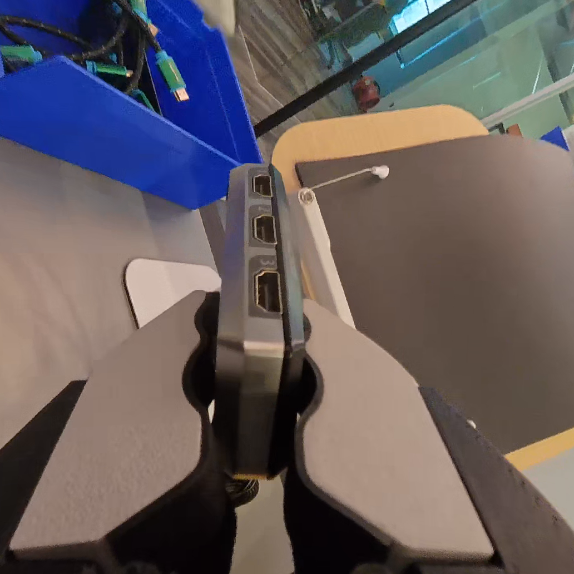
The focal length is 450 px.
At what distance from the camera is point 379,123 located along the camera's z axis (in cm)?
44.0

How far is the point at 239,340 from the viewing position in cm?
8.3

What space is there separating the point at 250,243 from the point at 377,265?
291 mm

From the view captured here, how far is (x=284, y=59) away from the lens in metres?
4.363

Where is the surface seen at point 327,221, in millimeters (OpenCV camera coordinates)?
(32, -50, 385)

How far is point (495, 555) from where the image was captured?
0.061 metres

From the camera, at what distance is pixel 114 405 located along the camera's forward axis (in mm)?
81

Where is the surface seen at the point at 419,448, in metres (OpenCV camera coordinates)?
(0.023, 0.029, 0.078)

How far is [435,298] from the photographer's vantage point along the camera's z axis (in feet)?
1.313

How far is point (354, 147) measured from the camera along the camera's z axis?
1.388 ft

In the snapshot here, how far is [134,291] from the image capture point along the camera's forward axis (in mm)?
409

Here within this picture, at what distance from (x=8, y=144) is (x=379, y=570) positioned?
1.317 feet

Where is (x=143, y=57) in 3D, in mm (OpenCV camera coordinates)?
(-128, -196, 411)

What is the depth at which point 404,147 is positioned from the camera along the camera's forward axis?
44.0 cm
